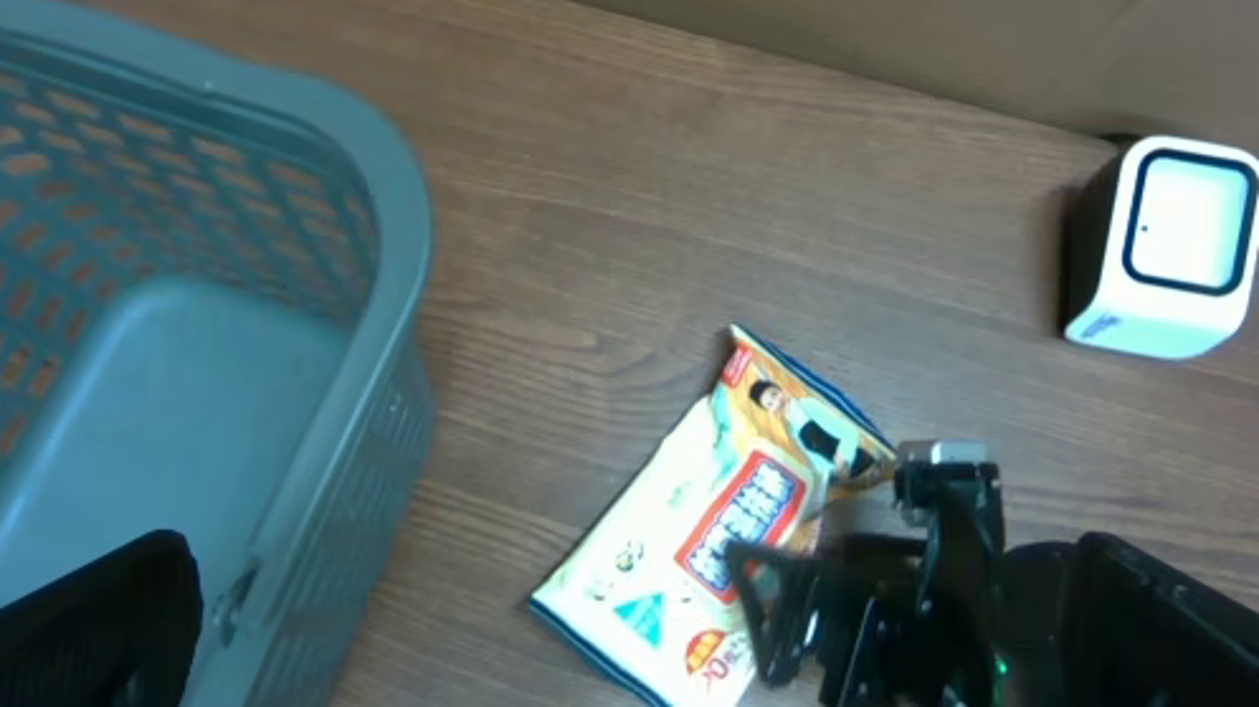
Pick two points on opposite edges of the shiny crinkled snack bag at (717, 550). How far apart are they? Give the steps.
Physical size ≈ 21.9 cm
Edge pixels: (620, 681), (837, 391)
Size in the image = √((837 - 620)² + (681 - 391)²) = 362 px
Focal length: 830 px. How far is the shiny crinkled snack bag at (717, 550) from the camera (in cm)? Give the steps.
Depth = focal length · physical size / size in the image = 830 · 21.9 / 362 = 50.2 cm
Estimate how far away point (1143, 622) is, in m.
0.07
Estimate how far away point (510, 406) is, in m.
0.54
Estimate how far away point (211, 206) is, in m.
0.40
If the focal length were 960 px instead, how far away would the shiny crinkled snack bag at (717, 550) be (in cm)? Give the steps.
Depth = focal length · physical size / size in the image = 960 · 21.9 / 362 = 58.1 cm
